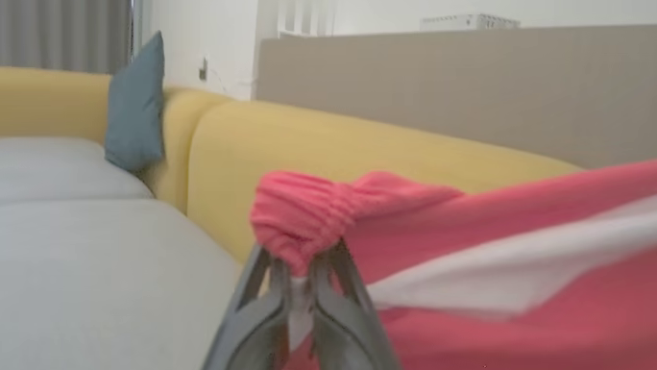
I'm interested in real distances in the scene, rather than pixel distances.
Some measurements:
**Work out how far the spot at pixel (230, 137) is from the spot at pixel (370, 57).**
Around 42.0 centimetres, point to point.

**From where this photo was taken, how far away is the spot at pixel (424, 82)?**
I'd estimate 108.8 centimetres.

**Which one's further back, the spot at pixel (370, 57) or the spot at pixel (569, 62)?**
Looks like the spot at pixel (370, 57).

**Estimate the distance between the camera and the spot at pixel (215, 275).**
I'd say 91.5 centimetres.

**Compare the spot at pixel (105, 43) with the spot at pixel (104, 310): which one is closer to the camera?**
The spot at pixel (104, 310), I think.

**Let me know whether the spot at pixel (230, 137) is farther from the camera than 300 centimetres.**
no

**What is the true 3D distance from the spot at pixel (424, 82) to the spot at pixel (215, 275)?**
They're about 62.7 centimetres apart.

